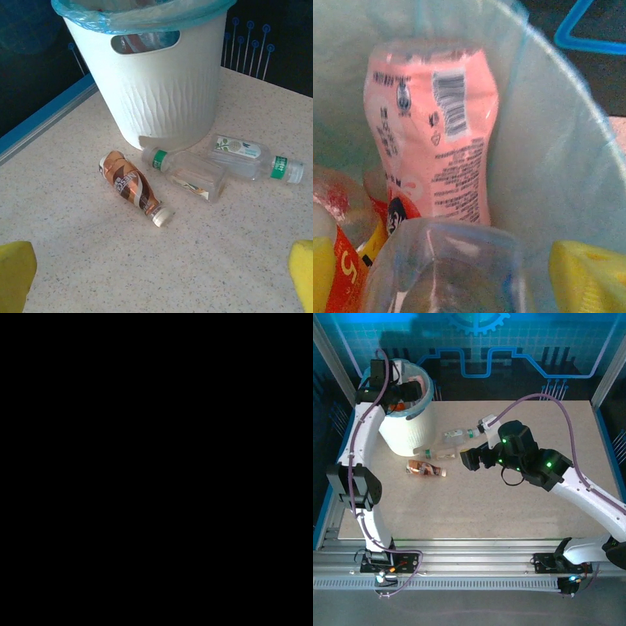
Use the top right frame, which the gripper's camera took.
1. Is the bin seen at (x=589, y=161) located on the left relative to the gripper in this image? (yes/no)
No.
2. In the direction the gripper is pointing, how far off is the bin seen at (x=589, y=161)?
1.6 inches.
